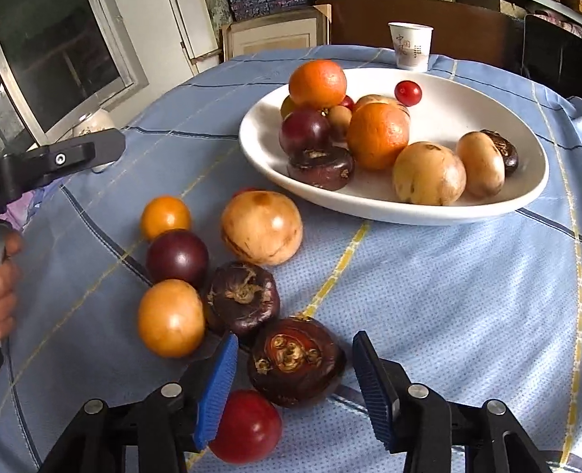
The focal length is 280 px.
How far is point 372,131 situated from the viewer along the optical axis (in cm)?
15.8

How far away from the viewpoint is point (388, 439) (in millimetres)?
57

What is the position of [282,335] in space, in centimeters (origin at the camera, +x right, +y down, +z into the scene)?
(-0.4, 4.1, 10.9)

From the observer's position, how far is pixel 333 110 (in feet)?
0.645

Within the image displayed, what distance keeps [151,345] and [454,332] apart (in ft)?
0.482

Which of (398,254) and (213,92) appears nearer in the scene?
(398,254)

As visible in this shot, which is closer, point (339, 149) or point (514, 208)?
point (514, 208)

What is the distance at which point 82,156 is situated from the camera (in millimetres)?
104

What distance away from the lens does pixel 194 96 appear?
1.446 ft

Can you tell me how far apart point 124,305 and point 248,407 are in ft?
0.408

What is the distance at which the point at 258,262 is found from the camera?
143 mm

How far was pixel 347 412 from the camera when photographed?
10.1 cm

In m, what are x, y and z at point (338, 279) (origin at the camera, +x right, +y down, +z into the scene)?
(0.026, 0.023, 0.146)

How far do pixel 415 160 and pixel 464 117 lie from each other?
0.536ft

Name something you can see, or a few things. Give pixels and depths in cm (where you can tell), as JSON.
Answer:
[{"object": "white oval plate", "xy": [524, 173], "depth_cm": 14.6}, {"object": "paper cup", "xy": [410, 46], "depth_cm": 33.2}, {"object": "red tomato", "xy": [245, 427], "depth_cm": 8.3}, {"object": "dark brown water chestnut", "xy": [297, 362]}]

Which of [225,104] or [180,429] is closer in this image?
[180,429]

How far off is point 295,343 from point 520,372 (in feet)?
0.376

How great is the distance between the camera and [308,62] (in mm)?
182
